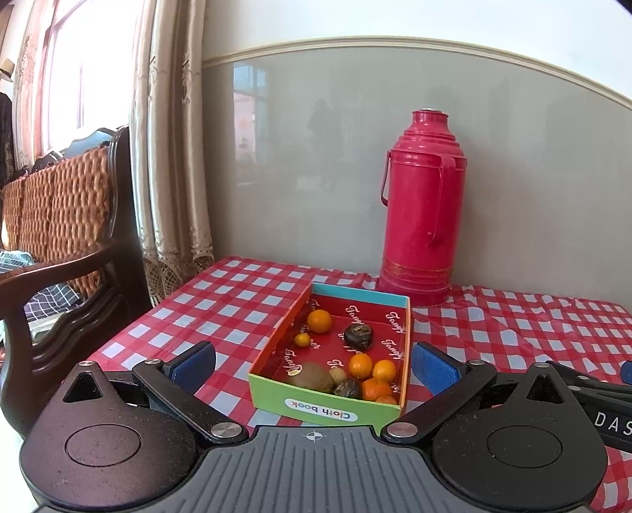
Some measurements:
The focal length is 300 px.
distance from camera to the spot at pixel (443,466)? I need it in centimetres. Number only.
4.4
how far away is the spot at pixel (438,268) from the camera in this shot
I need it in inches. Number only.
20.2
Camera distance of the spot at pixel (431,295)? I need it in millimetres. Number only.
528
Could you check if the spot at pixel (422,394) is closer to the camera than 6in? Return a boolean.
false
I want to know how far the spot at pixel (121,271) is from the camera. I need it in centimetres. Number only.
71.5
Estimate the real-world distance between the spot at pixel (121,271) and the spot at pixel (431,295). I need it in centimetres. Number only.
78.8
